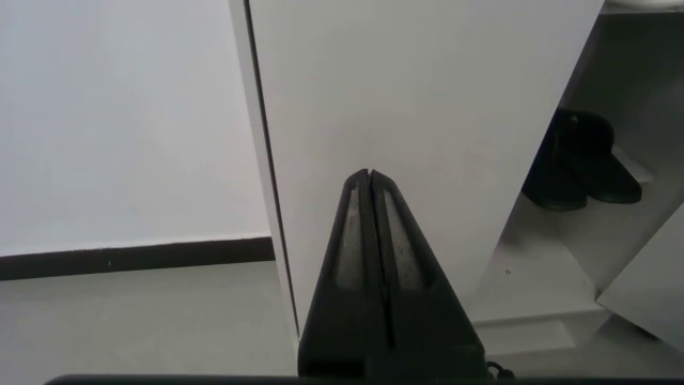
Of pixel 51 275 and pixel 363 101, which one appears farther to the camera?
pixel 51 275

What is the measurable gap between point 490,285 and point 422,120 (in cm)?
44.1

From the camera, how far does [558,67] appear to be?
28.3 cm

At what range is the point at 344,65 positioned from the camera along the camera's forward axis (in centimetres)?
25.6

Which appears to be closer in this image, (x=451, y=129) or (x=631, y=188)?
(x=451, y=129)

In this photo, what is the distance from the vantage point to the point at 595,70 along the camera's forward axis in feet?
1.961

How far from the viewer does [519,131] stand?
321mm

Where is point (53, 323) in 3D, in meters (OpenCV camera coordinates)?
(-0.603, 0.265, 0.729)

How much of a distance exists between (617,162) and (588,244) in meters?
0.212

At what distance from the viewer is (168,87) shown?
0.565m

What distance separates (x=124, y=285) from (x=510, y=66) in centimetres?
86.3

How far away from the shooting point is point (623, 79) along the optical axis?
0.548m

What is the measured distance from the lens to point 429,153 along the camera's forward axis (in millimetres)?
322

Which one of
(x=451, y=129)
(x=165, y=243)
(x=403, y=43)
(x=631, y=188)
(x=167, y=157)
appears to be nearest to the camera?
(x=403, y=43)

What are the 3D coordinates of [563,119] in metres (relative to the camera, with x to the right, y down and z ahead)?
(0.339, -0.119, 0.530)

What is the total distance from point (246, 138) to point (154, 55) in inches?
7.48

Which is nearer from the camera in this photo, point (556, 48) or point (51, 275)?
point (556, 48)

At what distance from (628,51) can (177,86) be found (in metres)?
0.709

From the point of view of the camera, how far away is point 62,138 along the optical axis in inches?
23.82

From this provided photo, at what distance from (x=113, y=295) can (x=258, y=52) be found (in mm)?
763

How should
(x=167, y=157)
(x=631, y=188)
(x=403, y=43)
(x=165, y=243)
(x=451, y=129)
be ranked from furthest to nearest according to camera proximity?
(x=165, y=243), (x=167, y=157), (x=631, y=188), (x=451, y=129), (x=403, y=43)

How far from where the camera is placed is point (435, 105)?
290mm

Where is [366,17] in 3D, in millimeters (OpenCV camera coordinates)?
(17, -122, 237)
